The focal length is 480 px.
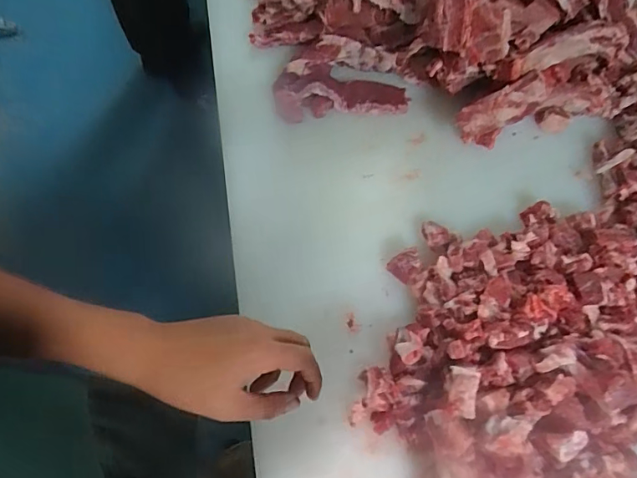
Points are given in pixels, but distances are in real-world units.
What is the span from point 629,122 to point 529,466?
1.348 ft

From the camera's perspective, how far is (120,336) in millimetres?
373

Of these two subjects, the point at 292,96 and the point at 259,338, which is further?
the point at 292,96

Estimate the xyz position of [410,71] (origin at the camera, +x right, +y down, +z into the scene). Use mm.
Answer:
(116, -212, 610)

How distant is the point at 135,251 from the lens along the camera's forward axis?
1982mm

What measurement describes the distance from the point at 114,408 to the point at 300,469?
18.3cm

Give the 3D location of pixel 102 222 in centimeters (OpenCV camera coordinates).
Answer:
(-86.9, -6.6, 194.2)

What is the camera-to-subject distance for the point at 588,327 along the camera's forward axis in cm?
47.5

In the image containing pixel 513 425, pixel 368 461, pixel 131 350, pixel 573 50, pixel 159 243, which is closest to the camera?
pixel 131 350

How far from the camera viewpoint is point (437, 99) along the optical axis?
58.9 centimetres

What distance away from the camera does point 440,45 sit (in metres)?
0.514

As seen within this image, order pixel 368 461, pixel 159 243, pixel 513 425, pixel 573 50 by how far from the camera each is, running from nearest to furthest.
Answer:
pixel 513 425, pixel 368 461, pixel 573 50, pixel 159 243

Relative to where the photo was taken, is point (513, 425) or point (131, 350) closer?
point (131, 350)

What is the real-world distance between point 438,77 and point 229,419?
16.84 inches

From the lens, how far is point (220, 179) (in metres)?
1.776

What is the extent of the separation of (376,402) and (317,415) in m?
0.061

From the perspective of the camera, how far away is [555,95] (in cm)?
57.7

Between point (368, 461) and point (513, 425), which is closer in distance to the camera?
point (513, 425)

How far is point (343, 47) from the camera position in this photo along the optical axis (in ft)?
1.981

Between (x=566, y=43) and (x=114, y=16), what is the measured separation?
4.383 feet

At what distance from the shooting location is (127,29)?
1.476 m

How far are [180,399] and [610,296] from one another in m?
0.411

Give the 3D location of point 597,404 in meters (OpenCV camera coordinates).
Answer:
(0.249, 0.148, 0.432)
